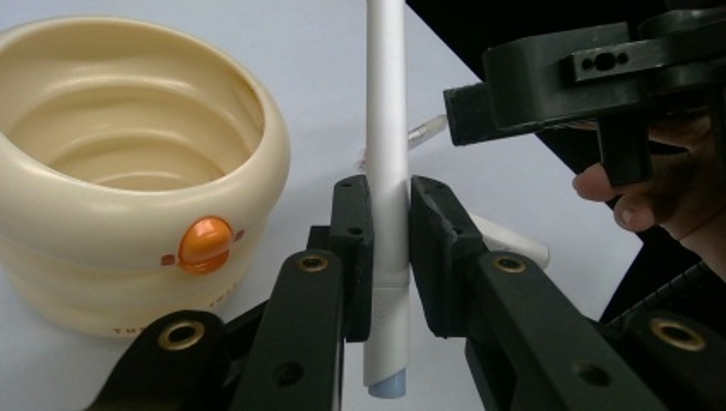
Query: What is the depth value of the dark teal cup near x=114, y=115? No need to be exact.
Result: This image doesn't seem to have a dark teal cup in it.
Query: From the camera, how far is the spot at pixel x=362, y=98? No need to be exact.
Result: 350 mm
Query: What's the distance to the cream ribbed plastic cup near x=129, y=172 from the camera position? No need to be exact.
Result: 201 mm
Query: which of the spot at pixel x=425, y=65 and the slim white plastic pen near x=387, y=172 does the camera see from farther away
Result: The spot at pixel x=425, y=65
